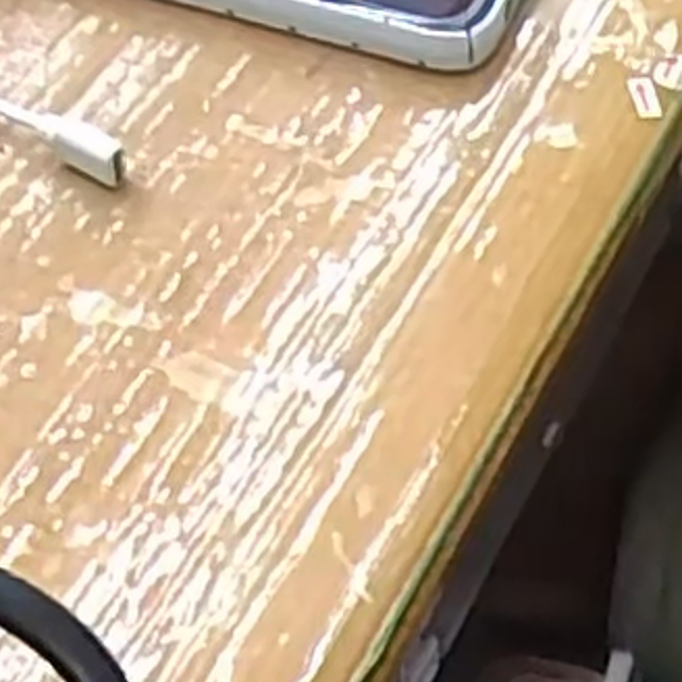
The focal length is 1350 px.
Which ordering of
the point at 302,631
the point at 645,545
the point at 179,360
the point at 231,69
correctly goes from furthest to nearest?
the point at 645,545 → the point at 231,69 → the point at 179,360 → the point at 302,631

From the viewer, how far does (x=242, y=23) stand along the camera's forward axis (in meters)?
0.289

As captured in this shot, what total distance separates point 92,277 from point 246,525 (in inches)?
2.36

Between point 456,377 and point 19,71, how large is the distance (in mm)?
118

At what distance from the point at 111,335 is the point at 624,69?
0.117m

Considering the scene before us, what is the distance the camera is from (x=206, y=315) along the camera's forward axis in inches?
9.78

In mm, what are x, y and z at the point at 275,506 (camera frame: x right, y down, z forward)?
(-11, 27, 226)

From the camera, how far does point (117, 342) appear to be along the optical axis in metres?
0.247

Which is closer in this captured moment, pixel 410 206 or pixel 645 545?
pixel 410 206

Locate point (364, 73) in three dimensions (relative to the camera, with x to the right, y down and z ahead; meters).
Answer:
(0.005, -0.056, 0.279)

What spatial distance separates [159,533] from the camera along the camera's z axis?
22.5 cm

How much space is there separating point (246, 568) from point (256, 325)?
0.047 m

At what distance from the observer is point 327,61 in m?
0.282

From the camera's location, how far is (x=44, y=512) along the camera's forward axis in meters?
0.228

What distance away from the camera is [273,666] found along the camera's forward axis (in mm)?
211

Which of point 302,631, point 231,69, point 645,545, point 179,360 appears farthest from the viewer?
point 645,545

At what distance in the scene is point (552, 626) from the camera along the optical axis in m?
0.946

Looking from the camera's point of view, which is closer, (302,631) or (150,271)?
(302,631)

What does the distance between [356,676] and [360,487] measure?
32mm

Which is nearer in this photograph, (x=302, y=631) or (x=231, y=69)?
(x=302, y=631)

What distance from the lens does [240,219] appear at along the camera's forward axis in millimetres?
260

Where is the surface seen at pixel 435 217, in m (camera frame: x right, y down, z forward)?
(0.018, -0.024, 0.256)

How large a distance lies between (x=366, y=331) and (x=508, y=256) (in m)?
0.031
